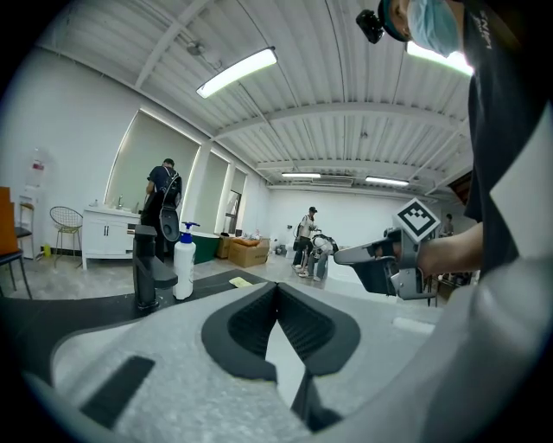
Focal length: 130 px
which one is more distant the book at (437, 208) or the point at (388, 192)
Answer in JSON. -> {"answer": null}
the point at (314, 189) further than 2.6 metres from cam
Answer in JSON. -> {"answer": true}
